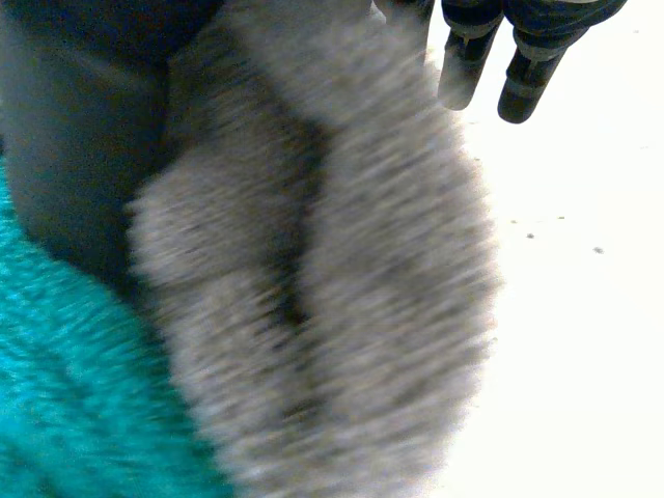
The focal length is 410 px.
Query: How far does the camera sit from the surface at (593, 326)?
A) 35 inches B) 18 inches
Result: B
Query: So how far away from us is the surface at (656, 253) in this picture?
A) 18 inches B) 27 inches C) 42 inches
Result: A
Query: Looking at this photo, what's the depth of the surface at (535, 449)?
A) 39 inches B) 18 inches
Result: B
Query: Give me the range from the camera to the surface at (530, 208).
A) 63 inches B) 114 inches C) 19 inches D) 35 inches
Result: C
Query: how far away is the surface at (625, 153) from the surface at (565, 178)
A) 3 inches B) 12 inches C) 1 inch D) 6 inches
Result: A
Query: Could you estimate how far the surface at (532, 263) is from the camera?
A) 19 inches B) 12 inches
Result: A
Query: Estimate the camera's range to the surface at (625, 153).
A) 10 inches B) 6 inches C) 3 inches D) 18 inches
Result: D
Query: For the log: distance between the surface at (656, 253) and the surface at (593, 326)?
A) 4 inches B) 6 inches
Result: A
